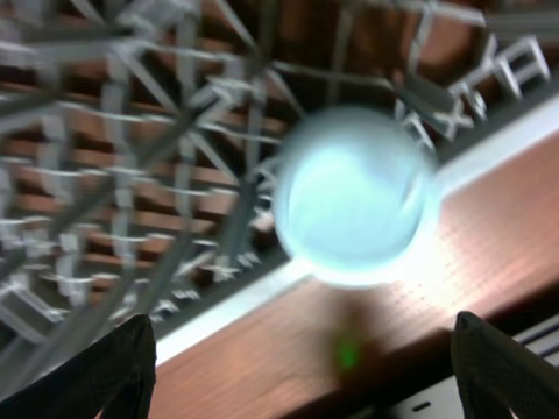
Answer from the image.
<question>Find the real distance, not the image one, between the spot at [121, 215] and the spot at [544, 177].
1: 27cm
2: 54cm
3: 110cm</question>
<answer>1</answer>
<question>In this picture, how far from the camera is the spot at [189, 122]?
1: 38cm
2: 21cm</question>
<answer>2</answer>
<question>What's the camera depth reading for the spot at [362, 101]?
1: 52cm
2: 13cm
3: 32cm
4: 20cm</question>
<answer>4</answer>
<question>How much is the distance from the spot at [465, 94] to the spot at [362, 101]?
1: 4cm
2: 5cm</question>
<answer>2</answer>
